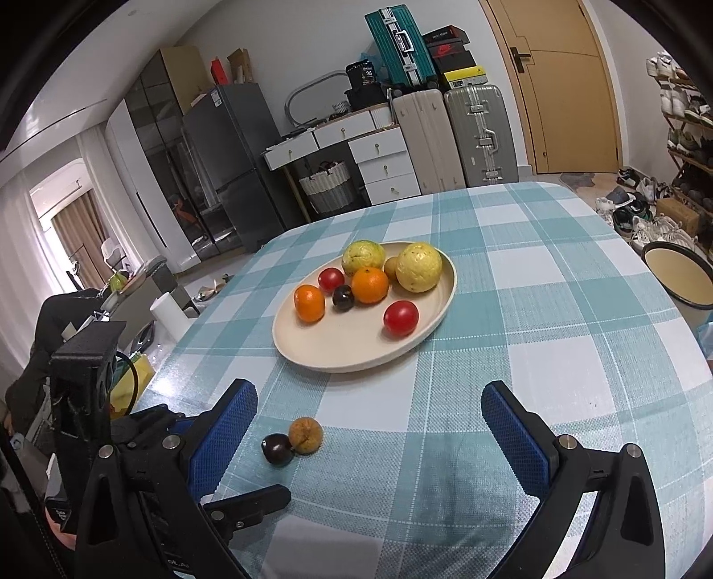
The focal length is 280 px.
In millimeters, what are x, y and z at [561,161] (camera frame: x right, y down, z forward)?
(1603, -1228, 1619)

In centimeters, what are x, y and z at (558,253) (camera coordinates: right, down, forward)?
(23.5, -6.9, 27.7)

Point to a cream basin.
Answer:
(678, 276)

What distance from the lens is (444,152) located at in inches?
58.20

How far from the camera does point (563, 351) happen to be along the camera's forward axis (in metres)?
0.185

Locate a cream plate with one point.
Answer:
(356, 360)

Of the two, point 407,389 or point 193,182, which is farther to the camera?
point 193,182

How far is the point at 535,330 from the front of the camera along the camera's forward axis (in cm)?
21.1

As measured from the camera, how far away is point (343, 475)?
170mm

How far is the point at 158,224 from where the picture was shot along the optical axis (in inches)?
99.32

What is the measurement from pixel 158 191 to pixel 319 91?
212.3cm

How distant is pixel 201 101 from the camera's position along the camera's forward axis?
4.676 feet

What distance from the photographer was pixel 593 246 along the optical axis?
0.864ft

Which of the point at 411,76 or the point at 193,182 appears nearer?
the point at 411,76

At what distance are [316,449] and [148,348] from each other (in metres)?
0.871

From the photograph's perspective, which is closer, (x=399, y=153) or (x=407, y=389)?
(x=407, y=389)

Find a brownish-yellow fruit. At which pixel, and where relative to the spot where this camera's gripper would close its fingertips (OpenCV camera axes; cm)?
(305, 435), offset (-4.9, 5.8, 5.5)

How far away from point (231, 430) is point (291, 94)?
258.3 cm

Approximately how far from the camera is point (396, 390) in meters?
0.216

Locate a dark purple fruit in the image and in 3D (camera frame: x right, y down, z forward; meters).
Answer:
[277,449], at (-0.070, 0.108, 0.180)

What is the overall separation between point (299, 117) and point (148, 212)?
7.415ft
